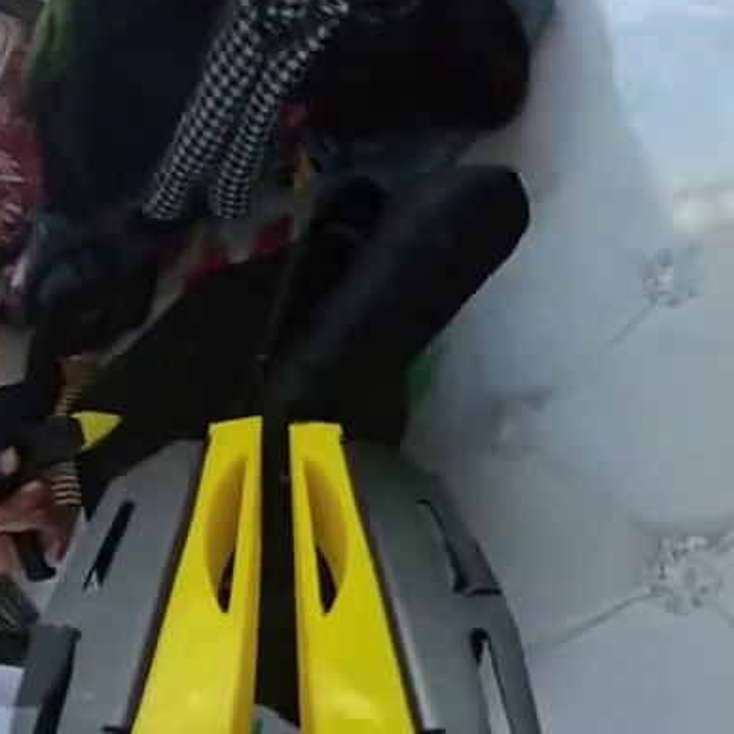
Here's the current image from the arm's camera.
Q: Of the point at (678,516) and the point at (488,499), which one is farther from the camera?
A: the point at (488,499)
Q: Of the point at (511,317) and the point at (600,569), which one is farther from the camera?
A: the point at (511,317)
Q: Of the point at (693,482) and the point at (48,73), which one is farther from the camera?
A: the point at (48,73)
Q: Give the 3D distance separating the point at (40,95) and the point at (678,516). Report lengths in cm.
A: 71.1 centimeters
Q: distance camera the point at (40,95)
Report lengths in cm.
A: 50.0 centimeters
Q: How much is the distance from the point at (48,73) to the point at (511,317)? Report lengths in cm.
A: 54.1 centimeters
